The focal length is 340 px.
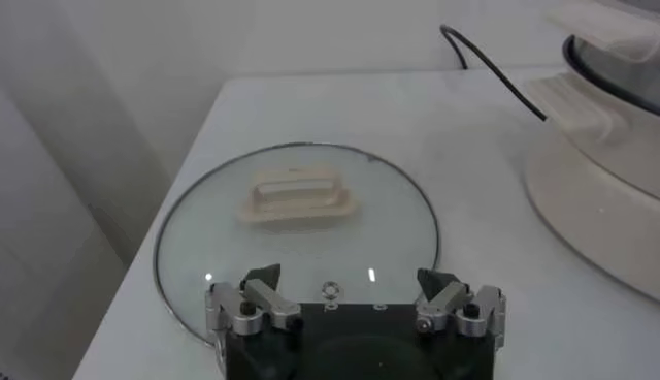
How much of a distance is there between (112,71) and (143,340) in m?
0.53

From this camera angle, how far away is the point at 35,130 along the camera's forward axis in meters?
0.66

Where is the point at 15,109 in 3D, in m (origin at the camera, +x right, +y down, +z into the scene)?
(-0.470, -0.121, 0.500)

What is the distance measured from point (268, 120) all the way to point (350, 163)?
6.39 inches

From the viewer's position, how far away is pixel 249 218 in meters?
0.31

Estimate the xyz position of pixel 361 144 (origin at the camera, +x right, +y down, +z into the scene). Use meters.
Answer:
(0.040, -0.063, 0.455)

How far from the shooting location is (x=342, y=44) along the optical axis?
593 mm

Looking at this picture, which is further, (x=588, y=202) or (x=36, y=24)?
(x=36, y=24)

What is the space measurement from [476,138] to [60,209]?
67.5cm

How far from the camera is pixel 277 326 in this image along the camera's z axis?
0.15 meters

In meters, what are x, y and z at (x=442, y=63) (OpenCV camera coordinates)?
(0.205, -0.236, 0.624)

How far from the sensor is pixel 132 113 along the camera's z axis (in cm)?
65.2

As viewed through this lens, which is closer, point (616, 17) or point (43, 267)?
point (616, 17)

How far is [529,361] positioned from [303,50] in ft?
1.79

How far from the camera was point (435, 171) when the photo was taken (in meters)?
0.41

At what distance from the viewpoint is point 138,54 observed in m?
0.58

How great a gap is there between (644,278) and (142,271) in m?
0.42

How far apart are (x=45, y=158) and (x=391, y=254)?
22.68 inches

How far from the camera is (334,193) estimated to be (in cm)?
32.1

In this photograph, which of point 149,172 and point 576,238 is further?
point 149,172

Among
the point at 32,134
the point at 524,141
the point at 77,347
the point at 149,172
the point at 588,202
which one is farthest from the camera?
the point at 149,172

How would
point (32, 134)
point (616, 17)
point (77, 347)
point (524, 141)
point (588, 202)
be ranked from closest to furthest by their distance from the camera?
point (616, 17) < point (588, 202) < point (524, 141) < point (32, 134) < point (77, 347)

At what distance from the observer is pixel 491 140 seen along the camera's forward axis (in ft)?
1.50
